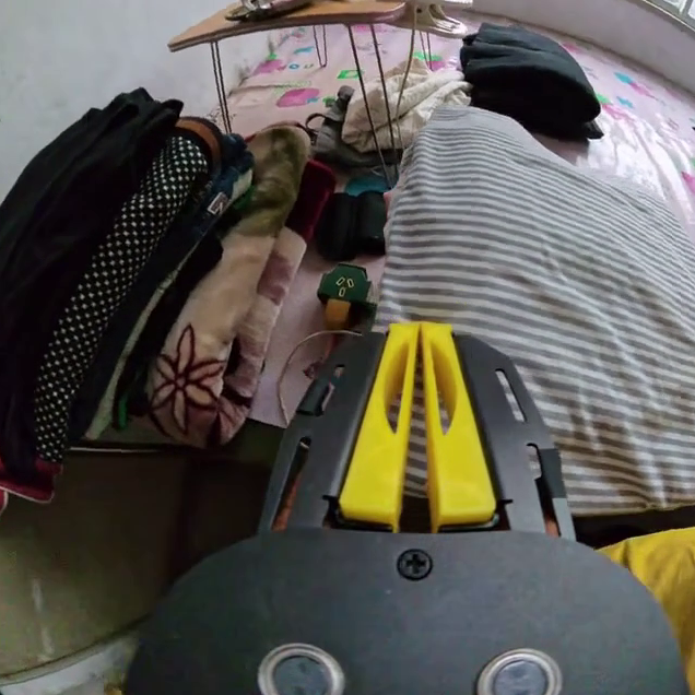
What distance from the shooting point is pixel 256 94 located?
2.978ft

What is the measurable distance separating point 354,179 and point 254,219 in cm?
31.0

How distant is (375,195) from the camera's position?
0.615 meters

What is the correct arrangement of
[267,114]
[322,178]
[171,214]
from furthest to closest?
[267,114]
[322,178]
[171,214]

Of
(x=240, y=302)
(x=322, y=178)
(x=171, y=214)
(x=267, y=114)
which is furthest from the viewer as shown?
(x=267, y=114)

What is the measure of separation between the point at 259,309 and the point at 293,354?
99mm

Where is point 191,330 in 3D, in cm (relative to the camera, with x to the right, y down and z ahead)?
(-21.4, -2.1, 40.0)

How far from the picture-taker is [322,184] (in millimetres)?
604

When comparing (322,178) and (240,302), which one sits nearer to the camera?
(240,302)

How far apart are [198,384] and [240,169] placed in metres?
0.310

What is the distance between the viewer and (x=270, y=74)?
37.78 inches

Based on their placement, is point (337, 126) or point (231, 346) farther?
point (337, 126)

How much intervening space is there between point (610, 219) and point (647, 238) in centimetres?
4.5

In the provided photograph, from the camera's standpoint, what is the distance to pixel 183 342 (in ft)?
1.295

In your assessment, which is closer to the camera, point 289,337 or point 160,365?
point 160,365

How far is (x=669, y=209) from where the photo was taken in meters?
0.183

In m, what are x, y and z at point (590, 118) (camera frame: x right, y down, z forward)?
(0.647, -0.644, 0.526)

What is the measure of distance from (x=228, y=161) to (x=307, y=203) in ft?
0.726

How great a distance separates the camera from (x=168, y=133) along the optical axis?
0.879ft

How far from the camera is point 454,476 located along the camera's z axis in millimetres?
67

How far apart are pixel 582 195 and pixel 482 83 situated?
0.750 metres

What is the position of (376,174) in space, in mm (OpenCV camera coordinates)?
(55, -395, 639)

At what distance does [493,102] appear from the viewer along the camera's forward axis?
613mm
